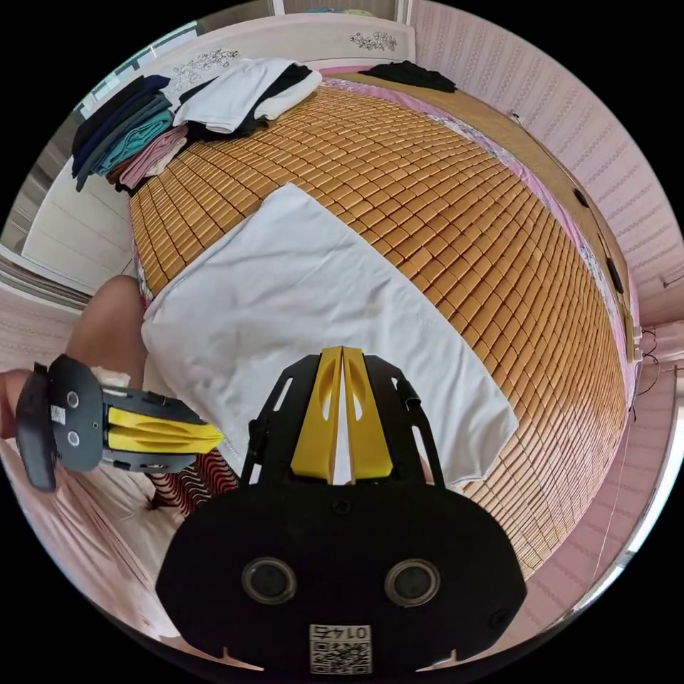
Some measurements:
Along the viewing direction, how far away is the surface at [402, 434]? 2.7 inches
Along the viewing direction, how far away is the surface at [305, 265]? 9.5 inches
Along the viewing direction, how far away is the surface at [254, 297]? 9.2 inches
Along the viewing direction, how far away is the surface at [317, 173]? 10.5 inches
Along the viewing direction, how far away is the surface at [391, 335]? 9.0 inches
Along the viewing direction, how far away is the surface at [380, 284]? 9.3 inches
